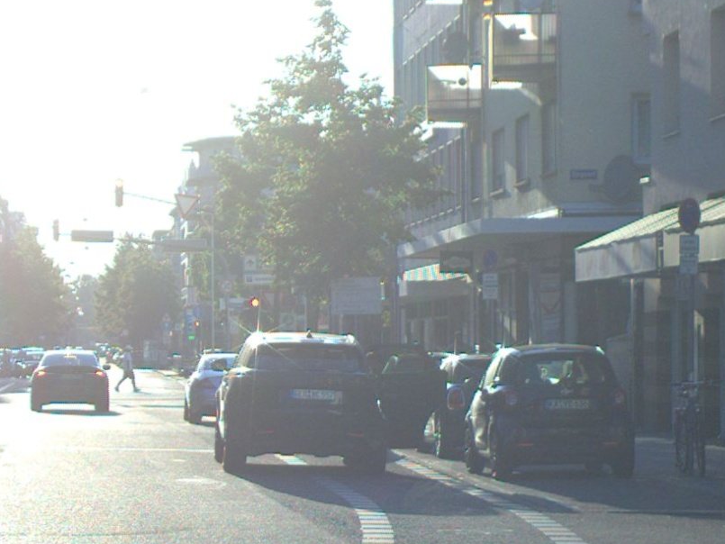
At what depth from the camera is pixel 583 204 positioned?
62710mm

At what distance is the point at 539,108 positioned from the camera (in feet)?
228

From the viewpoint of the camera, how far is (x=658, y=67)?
61.8 metres

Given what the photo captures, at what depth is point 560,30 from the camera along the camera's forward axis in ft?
205

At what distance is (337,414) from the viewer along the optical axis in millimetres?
35827

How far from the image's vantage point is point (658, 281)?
55.2 metres

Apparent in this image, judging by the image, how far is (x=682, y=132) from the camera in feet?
170

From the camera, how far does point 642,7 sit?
61857mm

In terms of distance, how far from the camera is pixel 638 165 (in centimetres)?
6185
